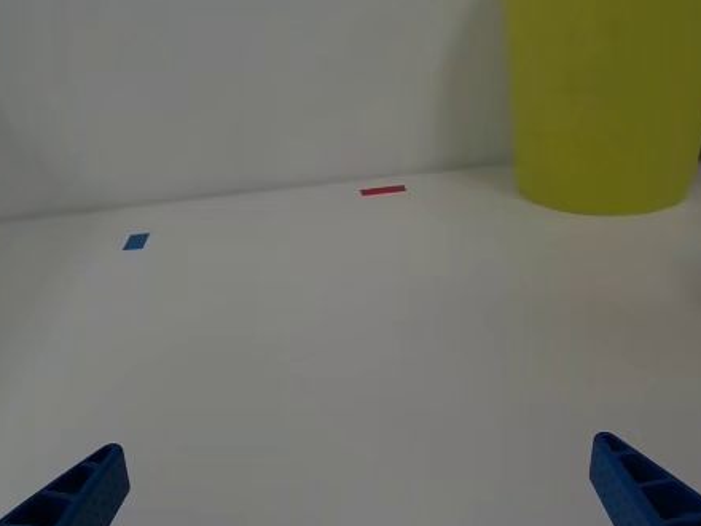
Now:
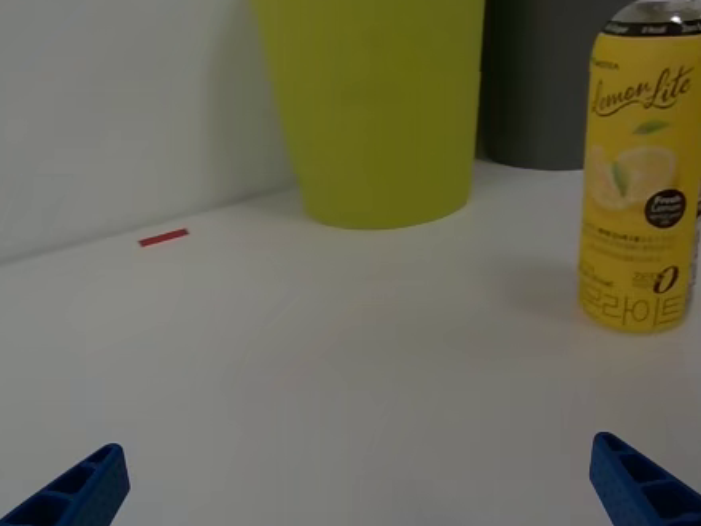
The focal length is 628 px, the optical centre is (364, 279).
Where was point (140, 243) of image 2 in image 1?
[361, 192]
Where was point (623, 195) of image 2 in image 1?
out of view
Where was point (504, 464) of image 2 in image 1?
[651, 436]
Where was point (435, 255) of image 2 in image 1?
[634, 246]
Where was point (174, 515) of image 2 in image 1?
[356, 405]
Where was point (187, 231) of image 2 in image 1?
[404, 189]
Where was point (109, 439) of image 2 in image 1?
[316, 339]
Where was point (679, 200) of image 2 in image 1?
out of view
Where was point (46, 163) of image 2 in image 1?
[301, 113]
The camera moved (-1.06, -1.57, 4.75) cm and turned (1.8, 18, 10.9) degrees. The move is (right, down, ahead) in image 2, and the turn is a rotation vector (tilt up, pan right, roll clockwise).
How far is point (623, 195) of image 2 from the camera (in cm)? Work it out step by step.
In image 1: out of view, so can't triangulate
Depth by eye: about 32.6 cm
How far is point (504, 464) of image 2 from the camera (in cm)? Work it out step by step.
In image 1: (651, 436)
Lens distortion: small
With the camera's turn undone = (651, 436) rotated by (-1.8, -18, -10.9) degrees = (462, 407)
Shift in y = 407 - 464 = -57 px
Pixels from centre = 407 - 279 = 128 px
Depth = (focal length * move down - pixels from centre * move ahead) / shift = (628 * (-1.57) - 128 * 4.75) / (-57) = (-985.96 - 608) / (-57) = -1593.96 / (-57) = 28.0 cm
